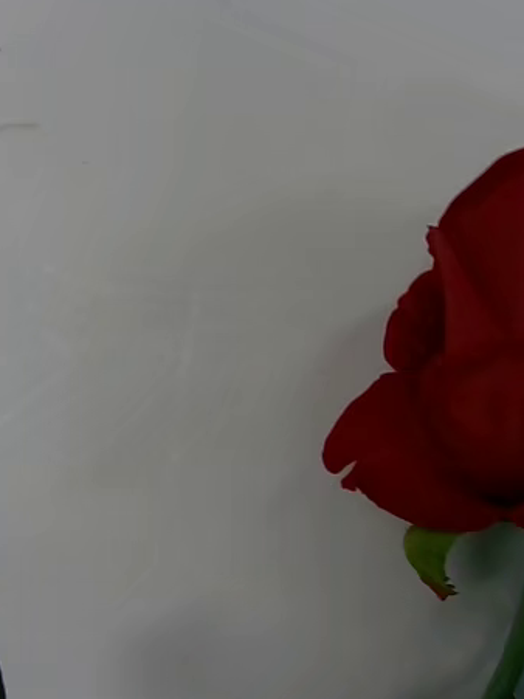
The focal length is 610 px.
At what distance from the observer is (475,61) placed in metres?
0.159

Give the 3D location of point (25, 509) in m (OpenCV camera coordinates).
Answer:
(-0.059, 0.040, 0.151)

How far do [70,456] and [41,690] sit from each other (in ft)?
0.190

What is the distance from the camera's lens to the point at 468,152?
15.8 centimetres

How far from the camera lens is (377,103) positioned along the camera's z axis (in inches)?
6.25

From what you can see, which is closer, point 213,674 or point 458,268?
point 458,268

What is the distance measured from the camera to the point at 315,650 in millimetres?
148

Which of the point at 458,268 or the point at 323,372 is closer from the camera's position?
the point at 458,268

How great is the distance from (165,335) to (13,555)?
6.6 centimetres

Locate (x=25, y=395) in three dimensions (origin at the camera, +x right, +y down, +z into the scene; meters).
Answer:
(-0.059, 0.012, 0.153)

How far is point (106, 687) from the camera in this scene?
0.148 metres

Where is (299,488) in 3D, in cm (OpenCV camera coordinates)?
(1.0, 3.5, 15.1)

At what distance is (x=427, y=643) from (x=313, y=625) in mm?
29

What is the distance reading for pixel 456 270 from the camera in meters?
0.106

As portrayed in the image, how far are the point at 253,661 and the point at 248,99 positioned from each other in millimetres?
143

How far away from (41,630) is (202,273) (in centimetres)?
9.7

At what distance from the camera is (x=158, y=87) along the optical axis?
0.159 metres

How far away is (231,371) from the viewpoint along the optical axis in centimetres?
15.4

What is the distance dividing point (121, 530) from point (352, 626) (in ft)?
0.204

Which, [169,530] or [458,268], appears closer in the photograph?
[458,268]

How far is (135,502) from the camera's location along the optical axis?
15.1 cm
